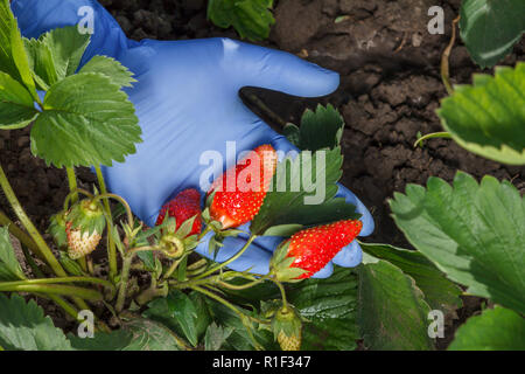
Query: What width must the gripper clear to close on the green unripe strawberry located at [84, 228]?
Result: I'd estimate 0.7 in.
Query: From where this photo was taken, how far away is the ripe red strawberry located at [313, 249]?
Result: 14.9 in, roughly.
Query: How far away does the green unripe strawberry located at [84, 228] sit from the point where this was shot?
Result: I'd estimate 14.0 in.
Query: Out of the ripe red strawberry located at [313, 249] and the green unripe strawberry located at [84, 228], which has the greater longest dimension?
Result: The ripe red strawberry, by longest dimension.
